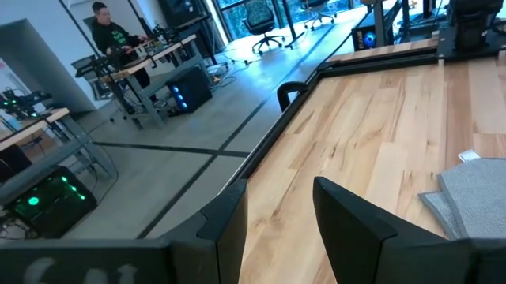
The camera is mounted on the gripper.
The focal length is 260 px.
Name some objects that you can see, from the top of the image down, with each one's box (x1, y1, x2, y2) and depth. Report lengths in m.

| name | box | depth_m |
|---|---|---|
| black office chair | [242, 0, 285, 55] | 4.693 |
| black computer tower | [351, 13, 394, 51] | 2.285 |
| wooden workbench | [100, 35, 196, 83] | 3.038 |
| wooden workbench | [240, 58, 506, 284] | 0.482 |
| black computer tower | [167, 66, 212, 113] | 3.473 |
| wooden workbench | [0, 108, 69, 151] | 2.164 |
| gray cloth | [438, 159, 506, 238] | 0.319 |
| black computer tower | [6, 166, 97, 238] | 2.150 |
| gray cloth | [419, 192, 462, 240] | 0.331 |

